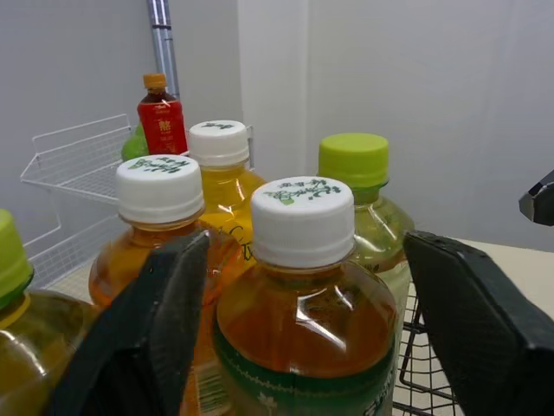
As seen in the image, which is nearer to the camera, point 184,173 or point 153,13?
point 184,173

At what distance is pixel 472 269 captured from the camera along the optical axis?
0.236 ft

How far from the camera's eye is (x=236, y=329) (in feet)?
0.33

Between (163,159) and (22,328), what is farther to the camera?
(163,159)

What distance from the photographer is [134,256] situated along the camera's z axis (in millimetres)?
130

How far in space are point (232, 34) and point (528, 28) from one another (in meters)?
0.71

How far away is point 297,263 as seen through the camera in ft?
0.32

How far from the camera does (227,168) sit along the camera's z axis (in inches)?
6.49

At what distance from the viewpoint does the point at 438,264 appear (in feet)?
0.27

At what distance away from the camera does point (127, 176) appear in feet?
0.39

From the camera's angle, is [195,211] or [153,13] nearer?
[195,211]

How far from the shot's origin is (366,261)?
137 mm

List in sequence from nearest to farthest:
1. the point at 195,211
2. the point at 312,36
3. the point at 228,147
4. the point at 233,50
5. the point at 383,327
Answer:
1. the point at 383,327
2. the point at 195,211
3. the point at 228,147
4. the point at 233,50
5. the point at 312,36

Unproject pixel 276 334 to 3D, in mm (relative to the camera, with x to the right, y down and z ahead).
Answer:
(0, 35, 94)

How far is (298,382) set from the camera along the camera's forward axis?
91 mm

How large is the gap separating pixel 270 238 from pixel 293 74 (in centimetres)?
99.7

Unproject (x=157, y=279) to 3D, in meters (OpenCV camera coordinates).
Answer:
(-0.025, 0.014, 0.069)

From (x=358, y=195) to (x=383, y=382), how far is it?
0.227 feet

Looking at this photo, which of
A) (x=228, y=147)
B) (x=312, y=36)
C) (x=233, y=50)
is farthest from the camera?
(x=312, y=36)

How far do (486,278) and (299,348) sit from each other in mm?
49

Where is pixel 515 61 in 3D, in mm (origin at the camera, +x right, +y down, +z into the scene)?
(601, -371, 850)

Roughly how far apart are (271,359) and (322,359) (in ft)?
0.05
